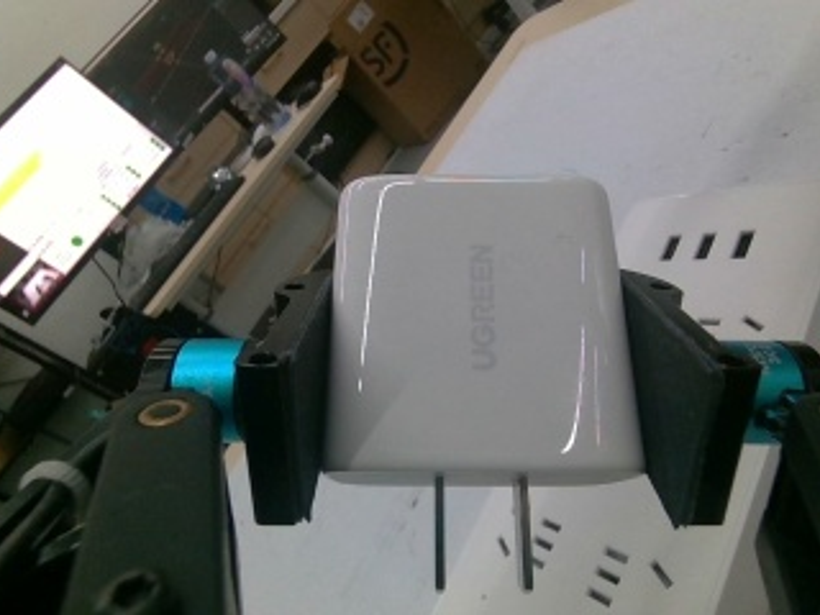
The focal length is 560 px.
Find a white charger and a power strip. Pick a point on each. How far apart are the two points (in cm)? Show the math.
White charger: pixel (480, 380), depth ≈ 7.3 cm
Power strip: pixel (764, 249), depth ≈ 19.3 cm
Offset in the image plane ≈ 11.6 cm
Depth offset = 19.3 - 7.3 = 12.0 cm
Straight-line distance = sqrt(offset in the image plane^2 + depth offset^2) = sqrt(11.6^2 + 12.0^2) = 16.7 cm
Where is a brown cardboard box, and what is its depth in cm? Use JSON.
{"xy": [406, 44], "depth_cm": 251.6}
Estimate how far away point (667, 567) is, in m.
0.154
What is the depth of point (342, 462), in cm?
7.1
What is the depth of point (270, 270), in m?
1.956
